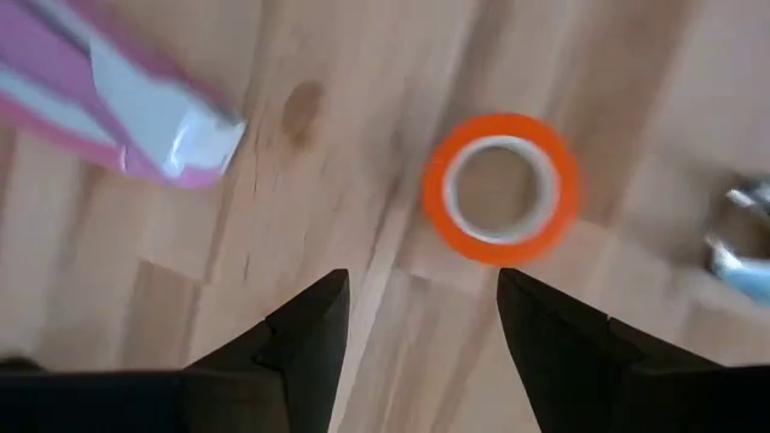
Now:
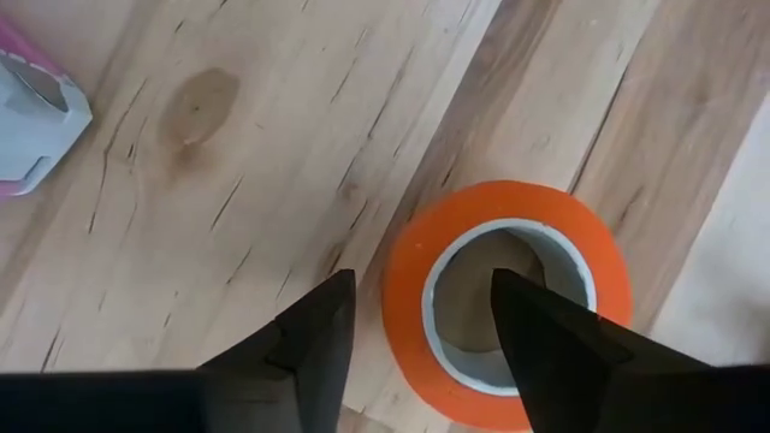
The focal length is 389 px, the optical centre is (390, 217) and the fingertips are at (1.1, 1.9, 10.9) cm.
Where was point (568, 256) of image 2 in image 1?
[537, 157]
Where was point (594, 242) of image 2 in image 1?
[555, 149]
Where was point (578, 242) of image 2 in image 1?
[544, 149]
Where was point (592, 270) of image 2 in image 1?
[556, 164]
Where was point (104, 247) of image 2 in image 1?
[264, 201]
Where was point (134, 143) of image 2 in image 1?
[269, 138]
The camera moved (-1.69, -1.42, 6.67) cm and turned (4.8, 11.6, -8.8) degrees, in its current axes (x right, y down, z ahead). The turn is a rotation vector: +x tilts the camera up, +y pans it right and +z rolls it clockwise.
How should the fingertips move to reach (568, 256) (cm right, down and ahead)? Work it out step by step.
Same point in image 1: (537, 157)
Lens distortion: small
Without the rotation = (537, 157) rotated by (-4.8, -11.6, 8.8) degrees = (456, 208)
Shift in x = 456 - 568 = -112 px
Pixels from centre = 456 - 390 = 66 px
Depth = (focal length * move right - pixels from centre * move ahead) / shift = (389 * (-1.69) - 66 * 6.67) / (-112) = (-657.41 - 440.22) / (-112) = -1097.63 / (-112) = 9.8 cm
Right of the camera = (x - centre x) * depth / focal length = (568 - 390) * 9.8 / 389 = 4.5 cm
Down from the camera = (y - centre y) * depth / focal length = (256 - 217) * 9.8 / 389 = 1.0 cm
From the fingertips = (right, down, depth) - fingertips = (4.5, 1.0, 9.8) - (1.1, 1.9, 10.9) = (3.4, -0.9, -1.1) cm
Between the fingers? maybe
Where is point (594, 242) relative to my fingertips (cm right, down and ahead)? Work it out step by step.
Same point in image 1: (555, 149)
Lens distortion: small
Without the rotation = (555, 149) rotated by (-4.8, -11.6, 8.8) degrees = (473, 204)
Shift in x = 473 - 594 = -121 px
Pixels from centre = 473 - 390 = 83 px
Depth = (focal length * move right - pixels from centre * move ahead) / shift = (389 * (-1.69) - 83 * 6.67) / (-121) = (-657.41 - 553.61) / (-121) = -1211.02 / (-121) = 10.0 cm
Right of the camera = (x - centre x) * depth / focal length = (594 - 390) * 10.0 / 389 = 5.2 cm
Down from the camera = (y - centre y) * depth / focal length = (242 - 217) * 10.0 / 389 = 0.6 cm
From the fingertips = (right, down, depth) - fingertips = (5.2, 0.6, 10.0) - (1.1, 1.9, 10.9) = (4.1, -1.3, -0.9) cm
Between the fingers? maybe
